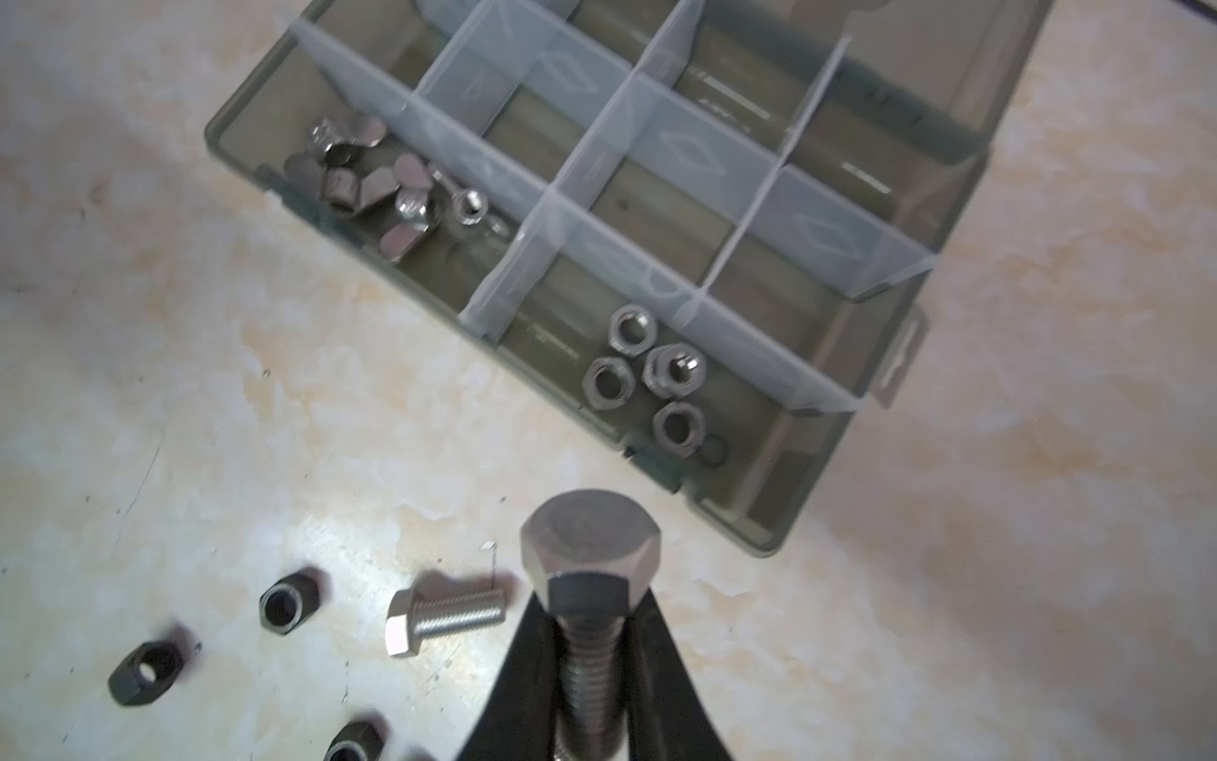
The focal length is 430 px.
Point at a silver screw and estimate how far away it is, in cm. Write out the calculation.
Location: (420, 619)
Edges: (386, 623), (500, 623)
Size in pixels = 500 − 386 = 114 px
Real size ≈ 4.8 cm
Depth = focal length × real size ÷ size in pixels = 430 × 4.8 ÷ 114 = 18.1 cm
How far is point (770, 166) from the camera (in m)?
0.177
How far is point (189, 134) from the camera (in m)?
0.245
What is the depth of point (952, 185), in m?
0.194
